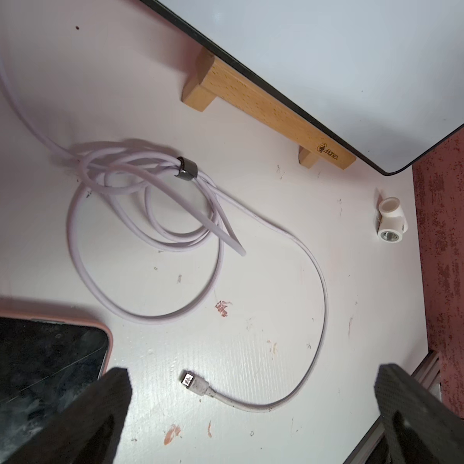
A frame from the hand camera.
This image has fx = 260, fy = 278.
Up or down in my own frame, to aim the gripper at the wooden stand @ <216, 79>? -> Shift up.
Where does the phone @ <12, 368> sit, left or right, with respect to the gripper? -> The phone @ <12, 368>? left.
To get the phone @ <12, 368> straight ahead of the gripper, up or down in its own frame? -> Shift down.
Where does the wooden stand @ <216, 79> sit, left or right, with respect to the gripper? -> The wooden stand @ <216, 79>? left.
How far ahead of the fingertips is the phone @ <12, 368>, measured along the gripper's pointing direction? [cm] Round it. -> I'd say 3 cm.
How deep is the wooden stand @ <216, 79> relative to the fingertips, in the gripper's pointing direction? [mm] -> Looks like 142 mm.
